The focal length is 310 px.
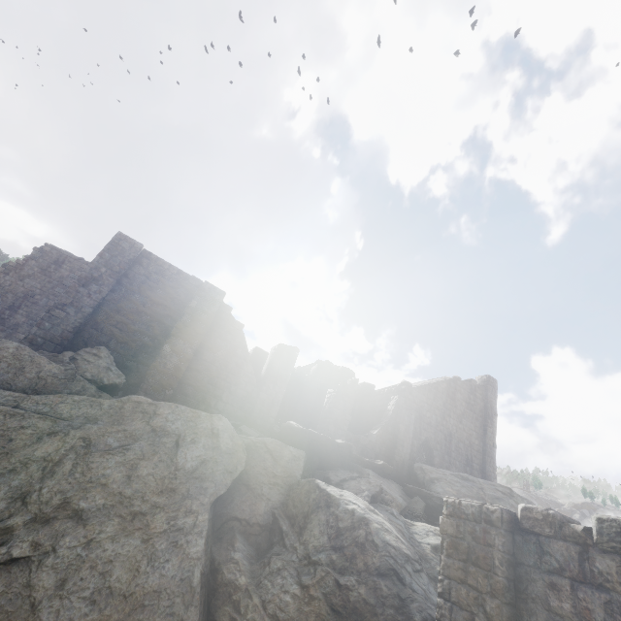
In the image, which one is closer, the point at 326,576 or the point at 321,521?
the point at 326,576

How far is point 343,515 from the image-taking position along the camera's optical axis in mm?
8891

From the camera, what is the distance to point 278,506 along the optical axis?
10.2 meters

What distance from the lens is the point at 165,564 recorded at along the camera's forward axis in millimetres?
7434

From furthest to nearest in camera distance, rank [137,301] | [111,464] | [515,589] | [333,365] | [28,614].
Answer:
[333,365] → [137,301] → [111,464] → [28,614] → [515,589]

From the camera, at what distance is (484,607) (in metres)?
5.07

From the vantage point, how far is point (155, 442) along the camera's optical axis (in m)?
9.59

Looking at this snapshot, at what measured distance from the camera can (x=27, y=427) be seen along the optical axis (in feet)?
28.0

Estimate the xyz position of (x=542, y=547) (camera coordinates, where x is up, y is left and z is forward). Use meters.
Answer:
(-3.86, -3.78, 5.05)

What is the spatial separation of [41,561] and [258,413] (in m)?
9.97

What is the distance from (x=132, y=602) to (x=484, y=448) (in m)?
25.9

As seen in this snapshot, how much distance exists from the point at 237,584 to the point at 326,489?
3.39 meters

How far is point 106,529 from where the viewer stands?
24.8 feet

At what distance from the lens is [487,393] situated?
2708cm

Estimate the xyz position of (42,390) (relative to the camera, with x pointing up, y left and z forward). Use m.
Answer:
(-2.62, 8.78, 10.16)

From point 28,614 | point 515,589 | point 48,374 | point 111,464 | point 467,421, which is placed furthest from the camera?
point 467,421

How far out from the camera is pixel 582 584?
4.46m

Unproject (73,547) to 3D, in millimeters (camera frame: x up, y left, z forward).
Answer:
(-5396, 5396, 7062)

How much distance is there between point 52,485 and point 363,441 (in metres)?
15.6

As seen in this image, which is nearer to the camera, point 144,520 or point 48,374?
point 144,520

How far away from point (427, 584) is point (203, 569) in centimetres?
572

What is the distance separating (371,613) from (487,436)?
23.0 metres

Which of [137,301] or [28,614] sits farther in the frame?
[137,301]
